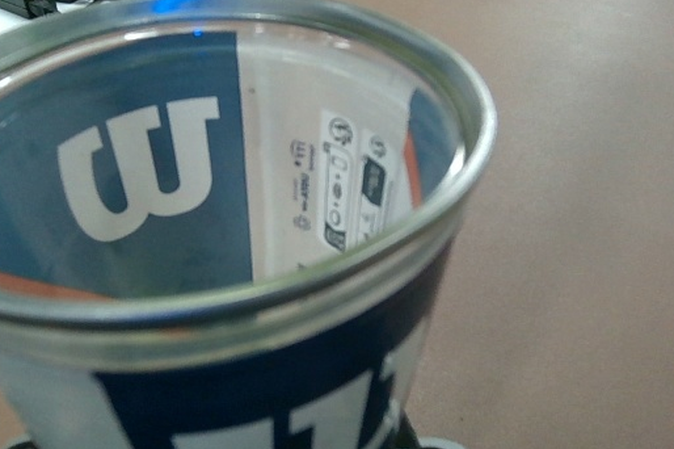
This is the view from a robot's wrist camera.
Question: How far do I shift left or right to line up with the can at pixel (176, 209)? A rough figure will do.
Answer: left: 2 cm

